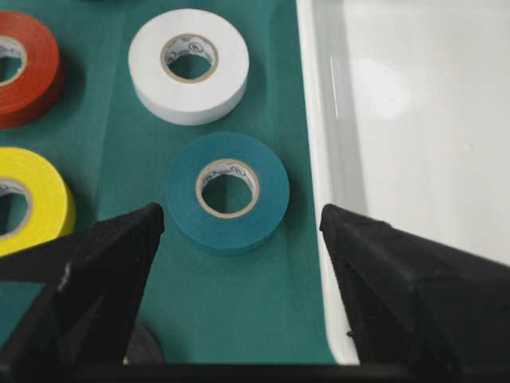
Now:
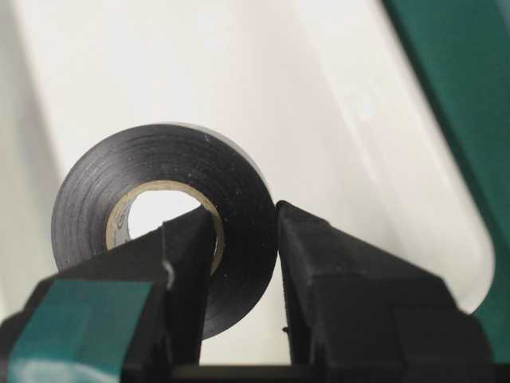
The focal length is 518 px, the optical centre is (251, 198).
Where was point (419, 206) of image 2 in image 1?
out of view
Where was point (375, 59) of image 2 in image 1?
out of view
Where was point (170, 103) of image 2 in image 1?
[456, 128]
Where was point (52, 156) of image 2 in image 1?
[357, 141]
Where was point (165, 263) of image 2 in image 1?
on the gripper
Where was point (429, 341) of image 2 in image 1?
on the gripper
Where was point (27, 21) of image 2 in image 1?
[356, 35]
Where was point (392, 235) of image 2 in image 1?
out of view
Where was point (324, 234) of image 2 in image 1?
on the gripper
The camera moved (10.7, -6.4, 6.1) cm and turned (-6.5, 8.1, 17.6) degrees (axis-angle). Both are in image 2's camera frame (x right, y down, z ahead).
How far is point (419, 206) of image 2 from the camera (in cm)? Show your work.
Same point in image 1: out of view, so can't triangulate
Depth by eye ≈ 27.3 cm
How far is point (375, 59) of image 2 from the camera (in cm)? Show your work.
Same point in image 1: out of view, so can't triangulate
Depth by eye ≈ 27.5 cm
